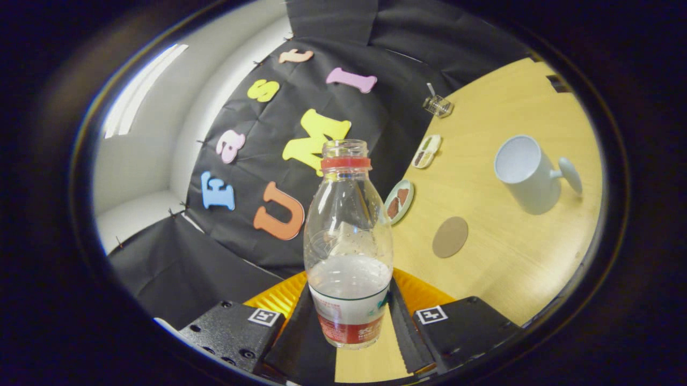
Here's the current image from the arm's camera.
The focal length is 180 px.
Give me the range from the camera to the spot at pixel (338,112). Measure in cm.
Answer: 83.3 centimeters.
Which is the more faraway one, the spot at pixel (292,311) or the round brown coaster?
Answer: The round brown coaster.
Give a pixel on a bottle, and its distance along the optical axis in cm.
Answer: (348,252), 9.5 centimeters
